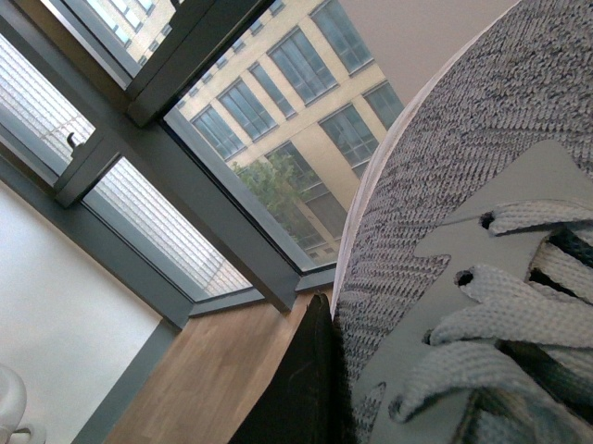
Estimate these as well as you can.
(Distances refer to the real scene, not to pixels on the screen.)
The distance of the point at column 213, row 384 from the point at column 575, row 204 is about 129.8 cm.
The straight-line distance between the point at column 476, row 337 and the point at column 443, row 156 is 4.5 cm.
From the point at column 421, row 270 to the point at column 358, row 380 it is 2.5 cm.
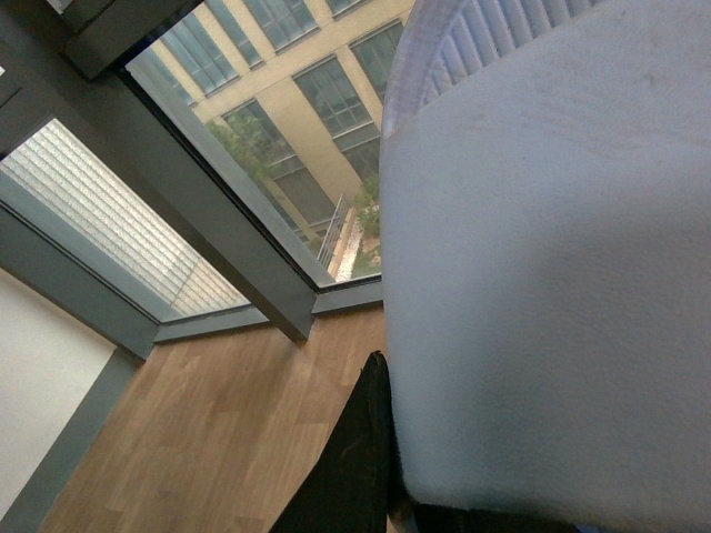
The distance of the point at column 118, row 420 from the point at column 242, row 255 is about 81.6 cm.
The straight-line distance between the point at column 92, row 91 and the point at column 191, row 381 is 85.9 cm.
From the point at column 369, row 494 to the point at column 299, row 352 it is 111.7 cm.
